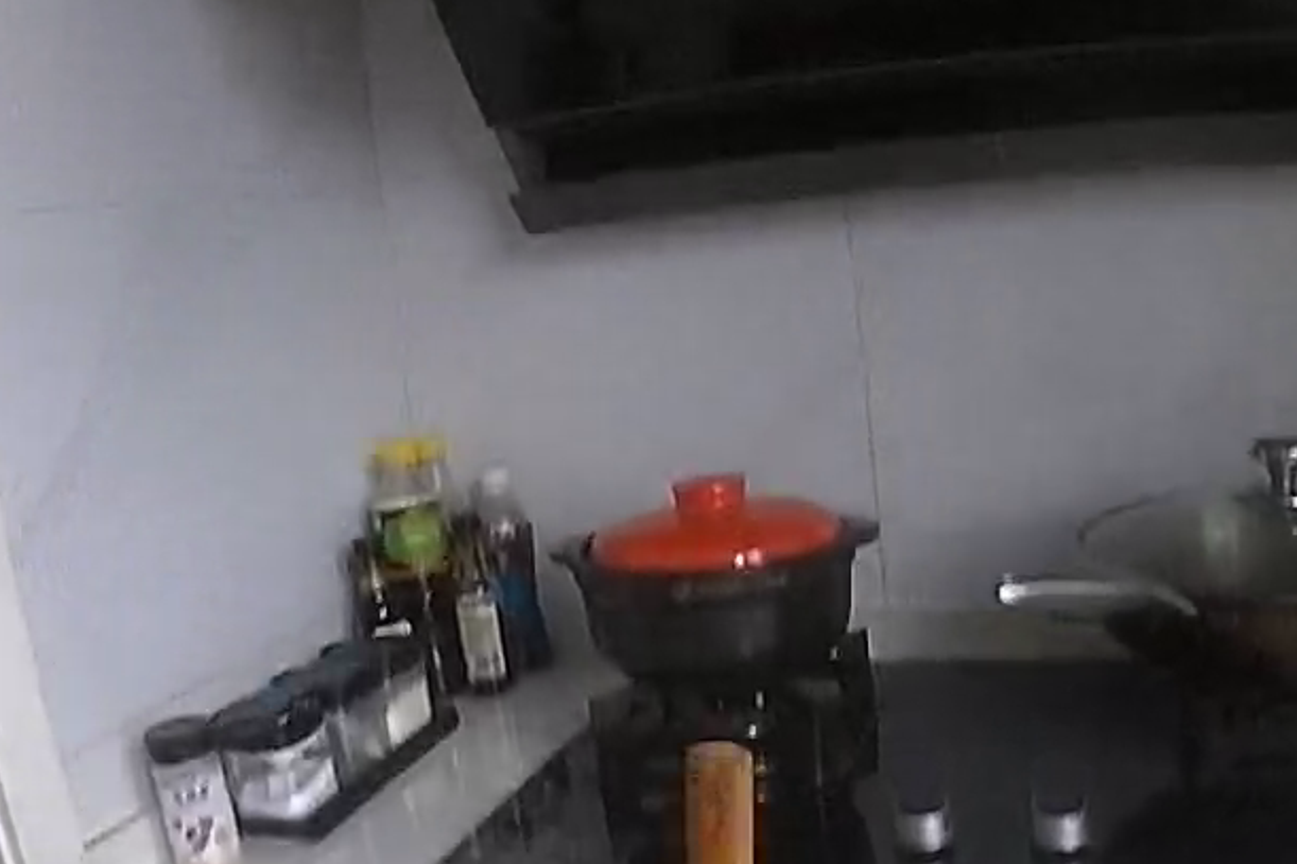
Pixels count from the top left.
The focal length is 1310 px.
The red-lidded pot at (727, 582) wider than 80 mm? (Y/N) Y
Which horizontal direction in the frame leads the wok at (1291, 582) to the red-lidded pot at (727, 582)? Left
